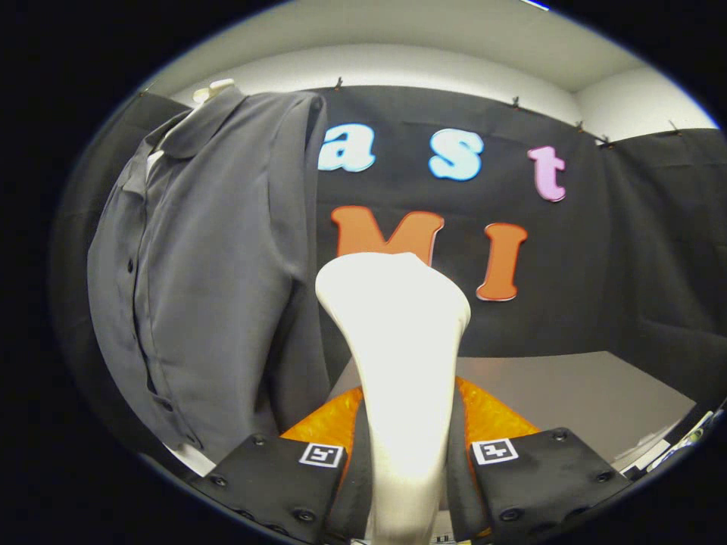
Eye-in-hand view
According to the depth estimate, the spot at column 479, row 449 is 2.1 in from the camera.
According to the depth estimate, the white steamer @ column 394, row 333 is 4.6 in from the camera.
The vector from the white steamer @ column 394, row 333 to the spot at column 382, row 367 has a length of 0.8 in.
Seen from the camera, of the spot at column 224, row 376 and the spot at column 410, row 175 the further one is the spot at column 410, row 175.
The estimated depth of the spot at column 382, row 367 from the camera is 4.2 in.
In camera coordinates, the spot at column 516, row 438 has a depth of 2.1 in.
